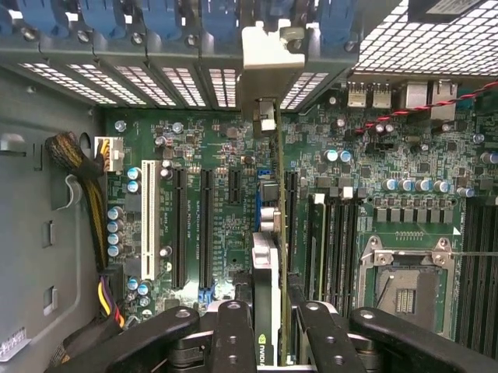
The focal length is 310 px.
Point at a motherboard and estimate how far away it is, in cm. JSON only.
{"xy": [377, 196], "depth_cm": 23.3}
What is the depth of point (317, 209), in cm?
21.2
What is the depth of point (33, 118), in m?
0.153
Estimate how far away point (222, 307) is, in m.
0.108
